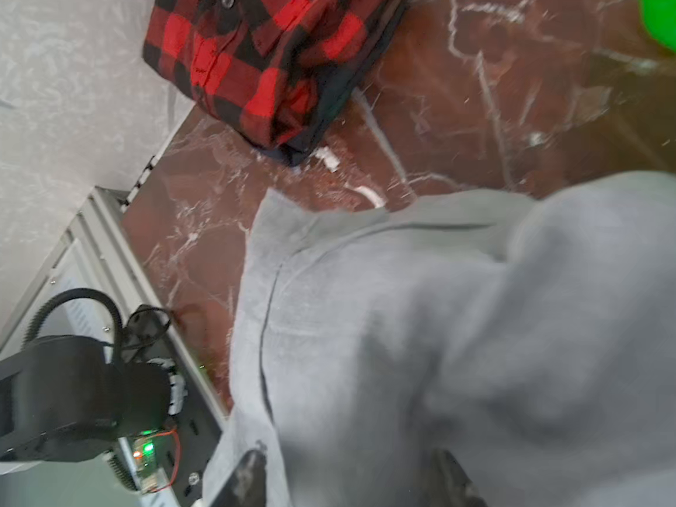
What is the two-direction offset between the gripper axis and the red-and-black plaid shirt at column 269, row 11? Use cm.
6.1 cm left, 10.2 cm up
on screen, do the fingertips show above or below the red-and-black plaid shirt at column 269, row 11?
below
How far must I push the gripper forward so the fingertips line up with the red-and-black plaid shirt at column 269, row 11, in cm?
34.5 cm
